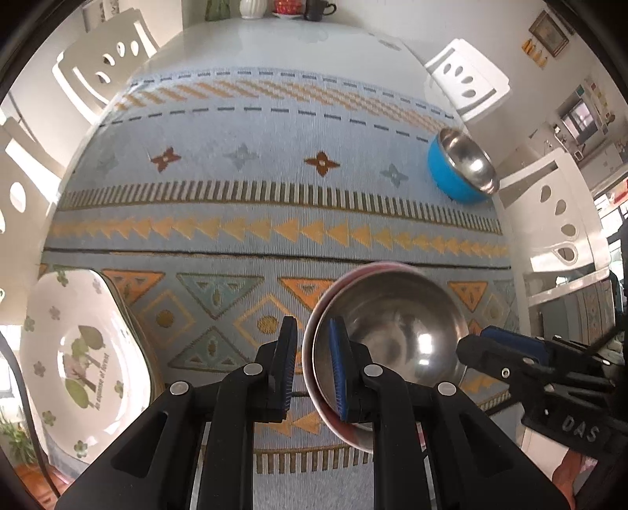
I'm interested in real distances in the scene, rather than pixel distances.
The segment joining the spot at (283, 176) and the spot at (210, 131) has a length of 12.7 centimetres.
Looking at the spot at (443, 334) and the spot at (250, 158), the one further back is the spot at (250, 158).
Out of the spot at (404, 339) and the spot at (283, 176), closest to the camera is the spot at (404, 339).
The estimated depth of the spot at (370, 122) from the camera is 33.0 centimetres.
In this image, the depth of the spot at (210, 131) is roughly 26.9 centimetres.
